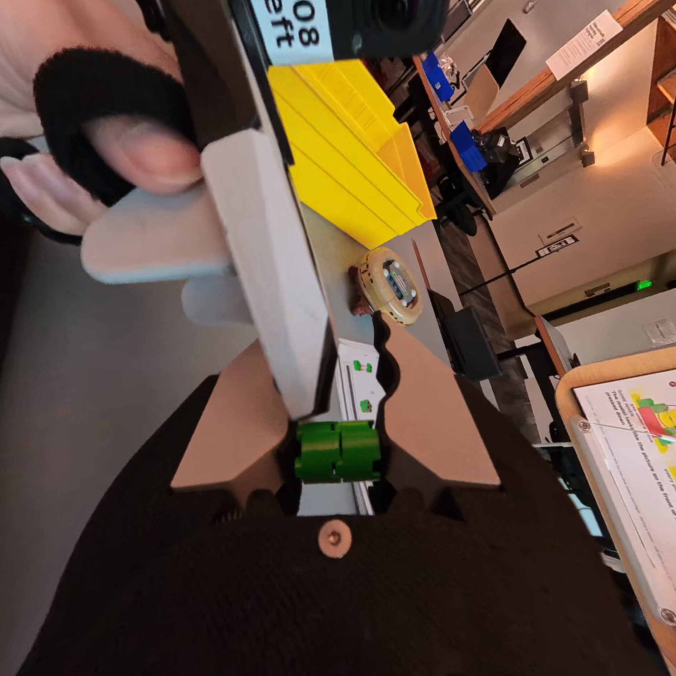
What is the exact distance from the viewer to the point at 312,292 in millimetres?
70

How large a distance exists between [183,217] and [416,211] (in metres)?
0.340

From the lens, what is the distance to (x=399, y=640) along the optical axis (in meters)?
0.039

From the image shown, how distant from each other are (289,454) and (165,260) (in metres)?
0.059

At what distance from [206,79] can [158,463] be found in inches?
3.45

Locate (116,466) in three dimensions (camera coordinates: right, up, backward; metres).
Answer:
(-0.109, -0.064, -0.143)

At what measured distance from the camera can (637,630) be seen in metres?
1.172

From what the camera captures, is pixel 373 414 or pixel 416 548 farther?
pixel 373 414

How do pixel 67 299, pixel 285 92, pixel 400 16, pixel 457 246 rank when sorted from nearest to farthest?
pixel 400 16, pixel 67 299, pixel 285 92, pixel 457 246

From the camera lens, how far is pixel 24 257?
14.0cm

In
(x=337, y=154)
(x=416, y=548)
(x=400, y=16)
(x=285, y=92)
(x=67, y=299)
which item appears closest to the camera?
(x=416, y=548)

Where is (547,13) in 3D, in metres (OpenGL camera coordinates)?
(3.249, 5.011, -4.441)

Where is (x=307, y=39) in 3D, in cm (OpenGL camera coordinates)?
(-1.3, 13.1, -12.7)

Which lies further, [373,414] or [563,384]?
[563,384]

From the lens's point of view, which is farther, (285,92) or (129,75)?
(285,92)

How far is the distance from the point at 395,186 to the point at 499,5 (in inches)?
300.67

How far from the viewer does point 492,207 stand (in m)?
2.301

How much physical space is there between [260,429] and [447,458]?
47 millimetres

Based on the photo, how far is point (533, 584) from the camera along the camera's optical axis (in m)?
0.044

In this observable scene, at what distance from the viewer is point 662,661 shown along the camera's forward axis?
3.524 feet

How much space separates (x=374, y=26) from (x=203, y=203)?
0.380 feet

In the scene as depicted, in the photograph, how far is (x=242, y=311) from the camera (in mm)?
115

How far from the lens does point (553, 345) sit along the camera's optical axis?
139.6cm
